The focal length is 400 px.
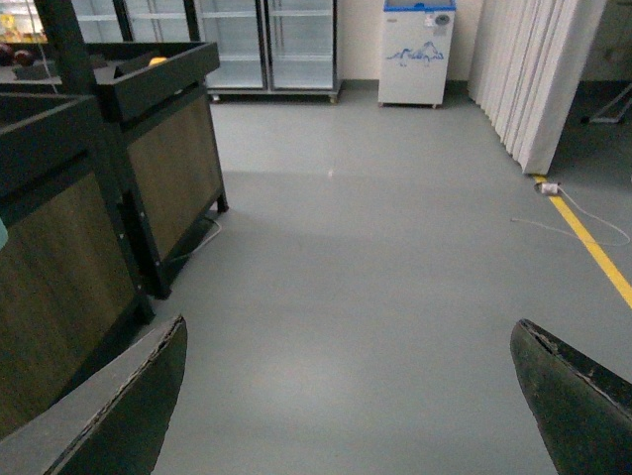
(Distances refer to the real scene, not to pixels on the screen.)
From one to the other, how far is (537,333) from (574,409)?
1.7cm

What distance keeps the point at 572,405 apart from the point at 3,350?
3.232 ft

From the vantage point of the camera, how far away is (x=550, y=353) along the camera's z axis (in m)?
0.084

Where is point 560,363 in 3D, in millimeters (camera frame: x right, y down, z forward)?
(51, 26, 81)

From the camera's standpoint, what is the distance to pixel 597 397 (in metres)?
0.073

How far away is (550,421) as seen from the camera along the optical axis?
0.278 feet

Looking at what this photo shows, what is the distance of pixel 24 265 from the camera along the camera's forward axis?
810 mm

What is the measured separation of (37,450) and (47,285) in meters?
0.985

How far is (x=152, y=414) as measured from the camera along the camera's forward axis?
8.2cm

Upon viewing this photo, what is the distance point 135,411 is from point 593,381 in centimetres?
8.8

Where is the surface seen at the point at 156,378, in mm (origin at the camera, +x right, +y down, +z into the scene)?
(-33, 29, 81)

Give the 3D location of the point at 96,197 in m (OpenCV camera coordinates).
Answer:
(-0.564, -0.102, 1.009)

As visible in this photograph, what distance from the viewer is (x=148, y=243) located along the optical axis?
1.185 metres

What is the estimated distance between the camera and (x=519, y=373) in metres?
0.096

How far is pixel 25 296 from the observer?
2.673ft

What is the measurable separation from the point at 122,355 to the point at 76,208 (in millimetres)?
1020

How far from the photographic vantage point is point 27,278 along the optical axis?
0.819 meters

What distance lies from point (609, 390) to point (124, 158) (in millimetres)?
1190
